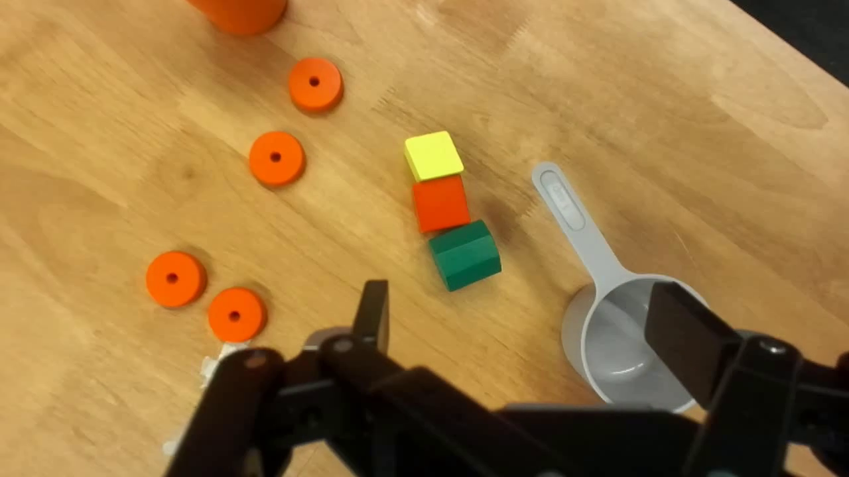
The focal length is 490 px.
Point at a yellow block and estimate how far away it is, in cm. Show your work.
Pixel: (434, 157)
Opposite edges: (408, 161), (456, 150)
Span in the image = sqrt((456 - 408)**2 + (161 - 150)**2) = 49 px
Actual span ~ 3.2 cm
Depth = focal length * actual span / span in the image = 490 * 3.2 / 49 = 32.0 cm
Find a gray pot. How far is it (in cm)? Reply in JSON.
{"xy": [621, 351], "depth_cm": 34.5}
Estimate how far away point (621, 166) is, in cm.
35.2
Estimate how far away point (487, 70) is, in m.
0.35
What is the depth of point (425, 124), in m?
0.34
